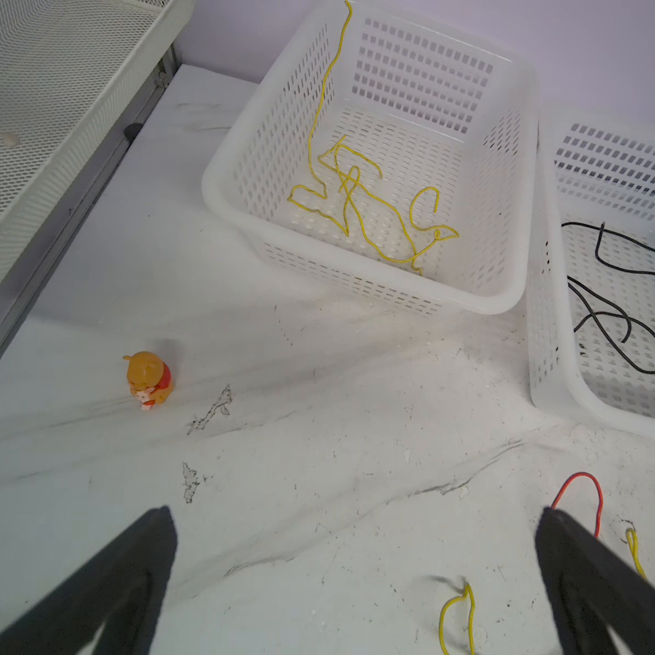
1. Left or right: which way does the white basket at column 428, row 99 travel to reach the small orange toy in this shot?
left
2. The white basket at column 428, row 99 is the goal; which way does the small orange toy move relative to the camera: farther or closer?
farther
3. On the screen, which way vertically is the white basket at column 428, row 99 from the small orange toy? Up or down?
up
